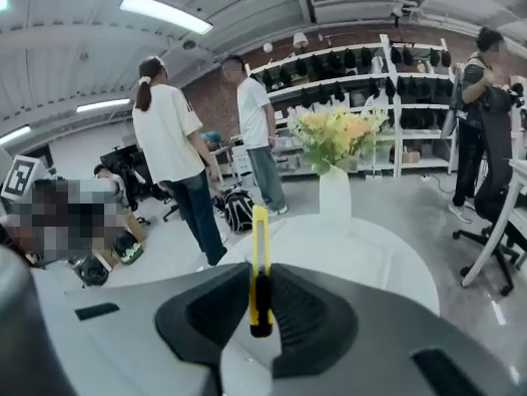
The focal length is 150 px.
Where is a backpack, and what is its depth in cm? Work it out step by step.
Pixel: (238, 204)
Edge pixels: (237, 189), (240, 230)
Size in pixels = √((240 − 237)² + (230 − 189)²) = 41 px
Physical size ≈ 41.6 cm
Depth = focal length × physical size / size in pixels = 150 × 41.6 / 41 = 152.2 cm
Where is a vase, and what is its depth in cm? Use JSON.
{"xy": [334, 182], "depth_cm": 28.9}
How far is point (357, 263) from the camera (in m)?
0.208
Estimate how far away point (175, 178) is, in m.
0.891
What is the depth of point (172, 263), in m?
1.334
